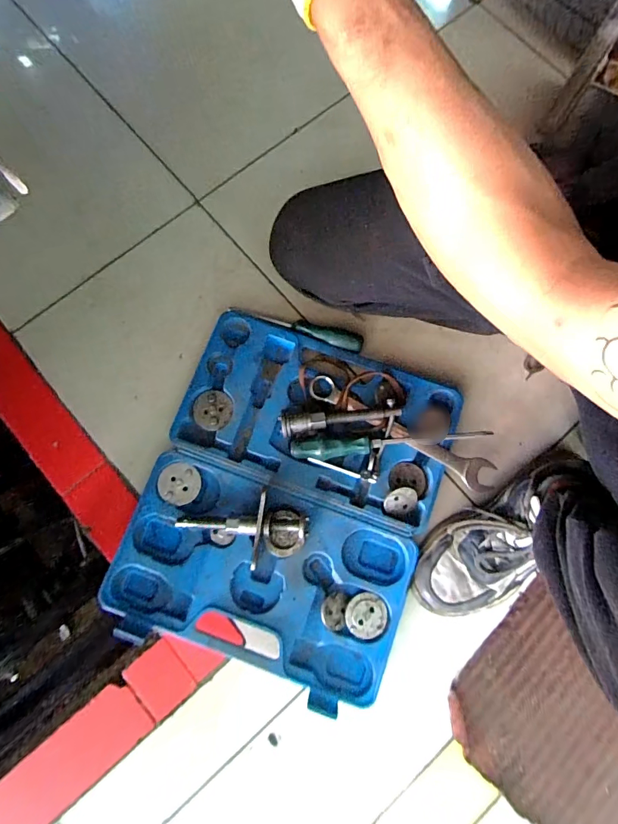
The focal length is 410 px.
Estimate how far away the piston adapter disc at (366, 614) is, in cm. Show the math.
Opposite edges: (366, 592), (366, 641)
Real size parallel to the image plane ~ 5.9 cm
Size in the image = 641 - 592 = 49 px
Depth = focal length * real size / size in the image = 410 * 5.9 / 49 = 49.4 cm
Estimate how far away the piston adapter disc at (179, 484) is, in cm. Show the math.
Opposite edges: (156, 484), (202, 484)
Real size parallel to the image plane ~ 5.7 cm
Size in the image = 202 - 156 = 46 px
Depth = focal length * real size / size in the image = 410 * 5.7 / 46 = 50.8 cm
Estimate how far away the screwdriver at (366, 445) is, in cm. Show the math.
Opposite edges: (291, 441), (492, 435)
Real size parallel to the image plane ~ 25.0 cm
Size in the image = sqrt((492 - 291)**2 + (441 - 435)**2) = 201 px
Depth = focal length * real size / size in the image = 410 * 25.0 / 201 = 51.0 cm
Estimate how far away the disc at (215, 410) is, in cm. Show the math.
Opposite edges: (212, 389), (212, 432)
Real size parallel to the image plane ~ 5.6 cm
Size in the image = 432 - 389 = 43 px
Depth = focal length * real size / size in the image = 410 * 5.6 / 43 = 53.4 cm
